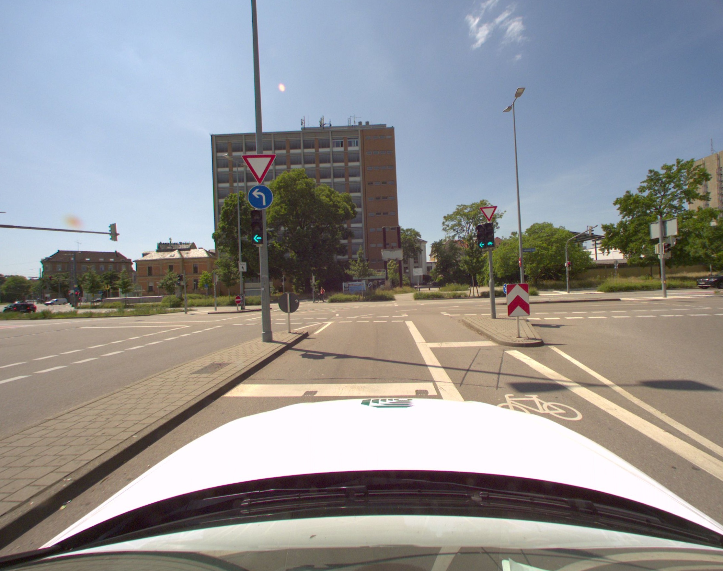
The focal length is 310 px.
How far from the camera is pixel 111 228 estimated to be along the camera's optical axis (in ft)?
71.7

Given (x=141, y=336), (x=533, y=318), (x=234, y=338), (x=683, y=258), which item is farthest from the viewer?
(x=683, y=258)

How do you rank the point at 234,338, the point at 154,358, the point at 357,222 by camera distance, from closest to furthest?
1. the point at 154,358
2. the point at 234,338
3. the point at 357,222

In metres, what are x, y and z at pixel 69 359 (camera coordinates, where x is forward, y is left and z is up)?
(8.02, 6.91, -1.72)

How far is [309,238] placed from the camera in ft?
150

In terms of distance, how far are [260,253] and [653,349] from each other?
42.9 metres

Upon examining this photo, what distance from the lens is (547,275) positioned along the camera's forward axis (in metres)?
43.9

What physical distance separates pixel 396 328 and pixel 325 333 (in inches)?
85.9

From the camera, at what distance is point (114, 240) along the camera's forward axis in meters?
21.9

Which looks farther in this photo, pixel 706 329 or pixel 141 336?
pixel 141 336

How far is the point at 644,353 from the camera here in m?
5.60

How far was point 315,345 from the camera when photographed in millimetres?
7750

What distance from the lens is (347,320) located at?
12876 mm

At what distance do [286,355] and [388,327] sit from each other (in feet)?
13.8

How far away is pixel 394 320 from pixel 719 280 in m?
32.0

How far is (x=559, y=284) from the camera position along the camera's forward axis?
36888mm

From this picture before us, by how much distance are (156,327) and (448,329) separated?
12787 mm

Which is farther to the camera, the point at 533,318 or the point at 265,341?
the point at 533,318

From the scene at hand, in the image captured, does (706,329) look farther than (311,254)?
No

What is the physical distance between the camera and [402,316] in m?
13.0

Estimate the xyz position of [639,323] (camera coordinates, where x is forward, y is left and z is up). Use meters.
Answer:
(8.51, -8.01, -1.08)

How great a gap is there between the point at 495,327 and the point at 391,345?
10.5 ft

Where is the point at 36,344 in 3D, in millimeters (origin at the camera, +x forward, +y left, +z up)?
(11846, 11315, -2011)
